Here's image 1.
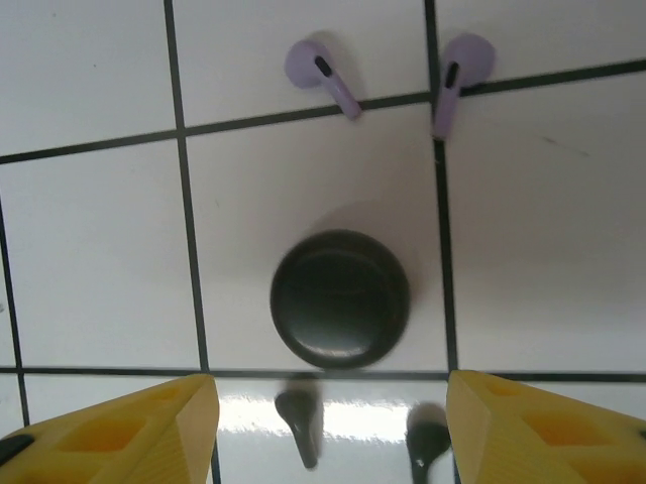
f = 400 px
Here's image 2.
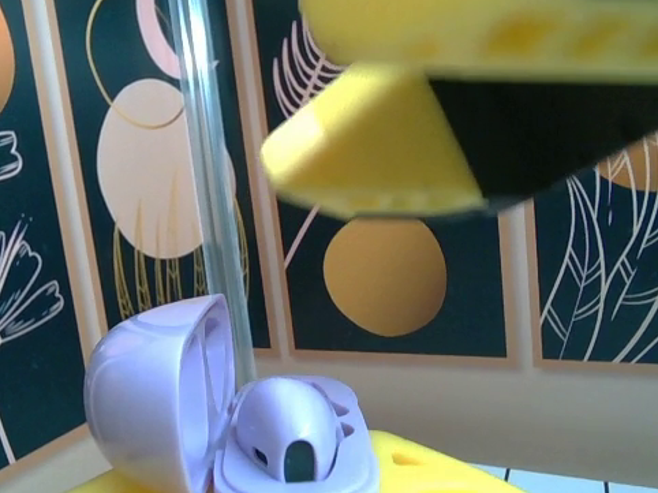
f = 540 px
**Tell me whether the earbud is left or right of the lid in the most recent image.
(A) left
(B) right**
B

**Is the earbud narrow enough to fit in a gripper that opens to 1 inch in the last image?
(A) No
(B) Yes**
B

